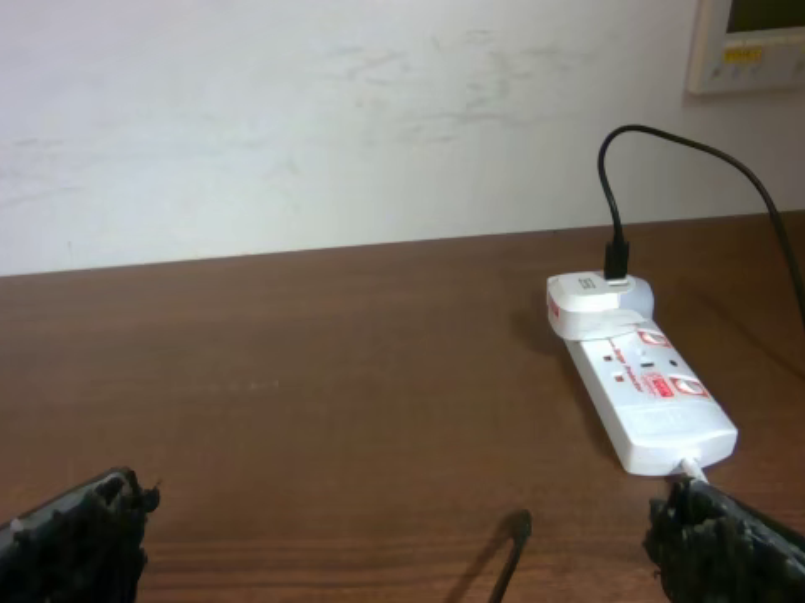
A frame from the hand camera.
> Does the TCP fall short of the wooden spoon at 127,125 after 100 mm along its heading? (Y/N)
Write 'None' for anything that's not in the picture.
None
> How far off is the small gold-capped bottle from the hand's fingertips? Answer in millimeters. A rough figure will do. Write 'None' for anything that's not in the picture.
None
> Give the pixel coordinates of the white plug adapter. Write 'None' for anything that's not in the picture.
601,300
